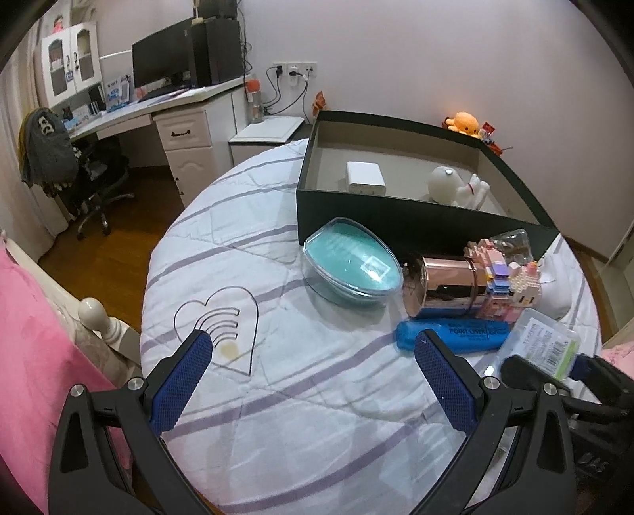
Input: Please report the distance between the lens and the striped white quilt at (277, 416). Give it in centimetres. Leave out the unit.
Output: 11.8
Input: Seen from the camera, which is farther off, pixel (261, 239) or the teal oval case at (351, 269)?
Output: pixel (261, 239)
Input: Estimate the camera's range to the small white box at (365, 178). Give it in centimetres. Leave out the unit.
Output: 24.3
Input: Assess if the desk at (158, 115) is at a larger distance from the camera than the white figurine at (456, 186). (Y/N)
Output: Y
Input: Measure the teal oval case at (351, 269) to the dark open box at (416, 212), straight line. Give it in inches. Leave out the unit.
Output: 2.8
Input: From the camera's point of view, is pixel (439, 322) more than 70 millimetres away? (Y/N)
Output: Y
